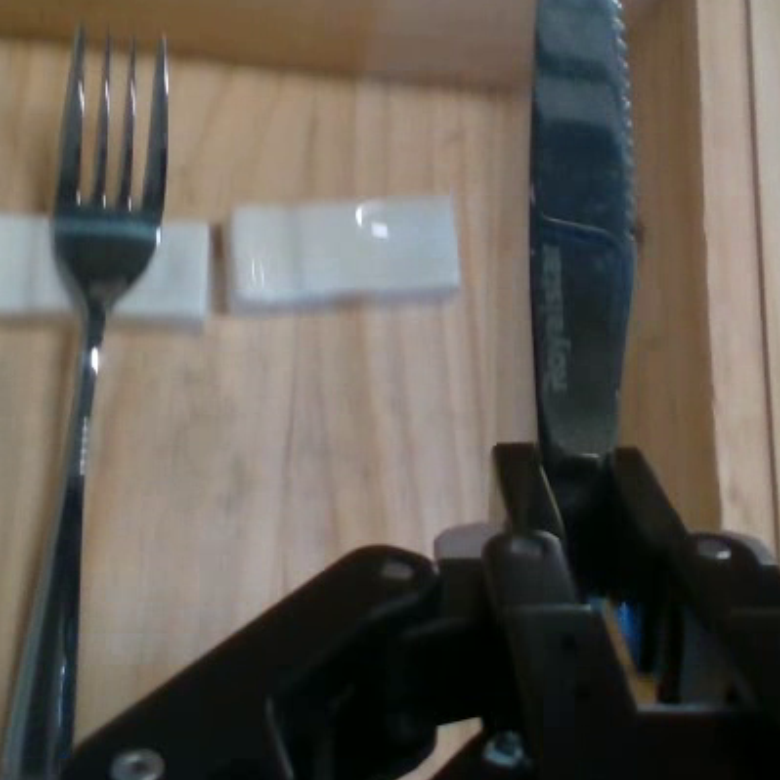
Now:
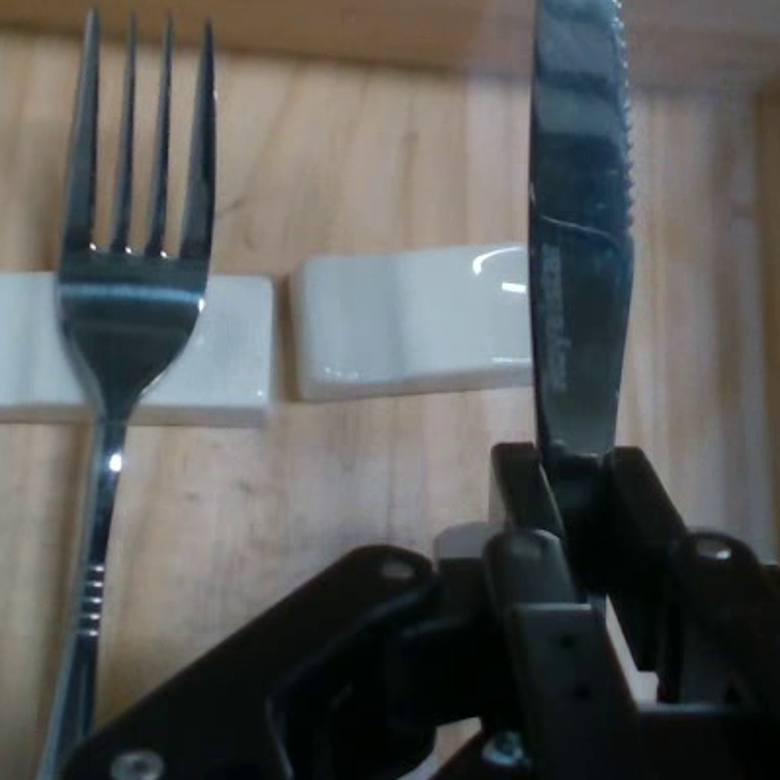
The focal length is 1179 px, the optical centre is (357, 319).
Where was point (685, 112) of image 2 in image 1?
[520, 106]
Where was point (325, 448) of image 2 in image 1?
[248, 348]
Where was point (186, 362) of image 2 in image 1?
[146, 284]
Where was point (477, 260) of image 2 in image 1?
[359, 212]
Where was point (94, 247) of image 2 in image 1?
[79, 199]
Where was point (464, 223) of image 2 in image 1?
[352, 185]
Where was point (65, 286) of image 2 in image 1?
[58, 227]
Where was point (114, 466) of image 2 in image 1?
[94, 359]
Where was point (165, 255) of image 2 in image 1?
[130, 205]
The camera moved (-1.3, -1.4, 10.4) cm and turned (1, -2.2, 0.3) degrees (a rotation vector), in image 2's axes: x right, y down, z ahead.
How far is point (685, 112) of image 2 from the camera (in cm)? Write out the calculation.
Match in image 1: (520, 106)
Lens distortion: small
With the camera's turn undone = (520, 106) rotated by (-1, 2.2, -0.3) degrees = (565, 125)
Disparity in x = 565 − 685 = -120 px
Pixels from centre = 565 − 357 = 208 px
Depth = (focal length × move right − pixels from centre × move ahead) / disparity = (1179 × (-1.3) − 208 × 10.4) / (-120) = (-1532.7 − 2163.2) / (-120) = -3695.9 / (-120) = 30.8 cm
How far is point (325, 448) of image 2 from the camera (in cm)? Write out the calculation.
Match in image 1: (248, 348)
Lens distortion: small
With the camera's turn undone = (248, 348) rotated by (-1, 2.2, -0.3) degrees = (294, 369)
Disparity in y = 369 − 448 = -79 px
Pixels from centre = 369 − 319 = 50 px
Depth = (focal length × move down − pixels from centre × move ahead) / disparity = (1179 × (-1.4) − 50 × 10.4) / (-79) = (-1650.6 − 520) / (-79) = -2170.6 / (-79) = 27.5 cm
